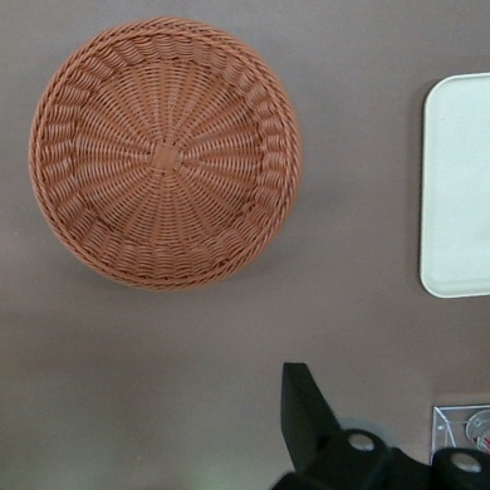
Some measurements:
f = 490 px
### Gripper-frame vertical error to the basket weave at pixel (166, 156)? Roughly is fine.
The up/down move of the end effector in its own frame that lines it up with the basket weave at pixel (166, 156) is 0.05 metres up.

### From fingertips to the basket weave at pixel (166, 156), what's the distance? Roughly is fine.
The gap between the jaw tips and the basket weave at pixel (166, 156) is about 0.42 metres.

